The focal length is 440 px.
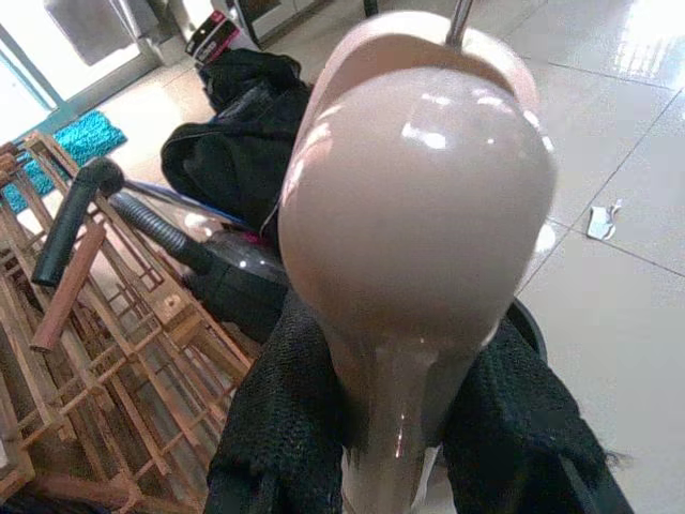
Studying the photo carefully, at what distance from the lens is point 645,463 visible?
0.62m

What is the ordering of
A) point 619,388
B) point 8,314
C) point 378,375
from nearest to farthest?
point 378,375 → point 8,314 → point 619,388

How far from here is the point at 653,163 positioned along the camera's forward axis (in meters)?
0.92

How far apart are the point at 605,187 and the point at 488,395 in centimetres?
100.8

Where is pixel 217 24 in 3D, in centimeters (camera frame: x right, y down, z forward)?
(-30.9, -56.4, 103.5)

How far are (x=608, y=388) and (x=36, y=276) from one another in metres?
0.80

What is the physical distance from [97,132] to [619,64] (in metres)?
1.66

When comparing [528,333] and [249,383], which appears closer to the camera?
[249,383]

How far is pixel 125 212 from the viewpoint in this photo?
0.59 m

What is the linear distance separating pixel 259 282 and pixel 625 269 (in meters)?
0.66

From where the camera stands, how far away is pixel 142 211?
0.60 metres

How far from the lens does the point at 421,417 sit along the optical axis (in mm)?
64

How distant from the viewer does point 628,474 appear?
61.6cm

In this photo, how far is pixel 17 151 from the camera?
72.2 cm

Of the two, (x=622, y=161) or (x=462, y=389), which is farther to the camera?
(x=622, y=161)

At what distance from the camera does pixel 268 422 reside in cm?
6.1

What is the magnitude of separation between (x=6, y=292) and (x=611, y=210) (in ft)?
3.35

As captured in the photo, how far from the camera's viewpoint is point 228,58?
105.0cm

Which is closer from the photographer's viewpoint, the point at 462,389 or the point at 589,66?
the point at 462,389

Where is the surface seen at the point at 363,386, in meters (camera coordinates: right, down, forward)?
(0.002, 0.018, 0.063)

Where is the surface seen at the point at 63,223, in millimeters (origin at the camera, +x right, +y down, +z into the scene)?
(-338, -43, 517)

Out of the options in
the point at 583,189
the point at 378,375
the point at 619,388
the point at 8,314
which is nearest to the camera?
the point at 378,375
